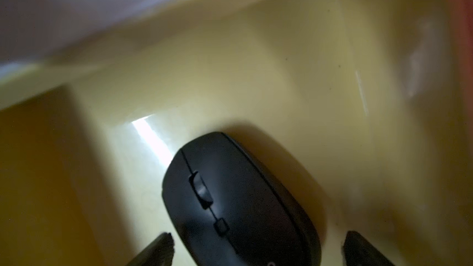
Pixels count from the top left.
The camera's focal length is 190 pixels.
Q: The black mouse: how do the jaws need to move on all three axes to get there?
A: 0.008 m left / 0.012 m up / 0.001 m back
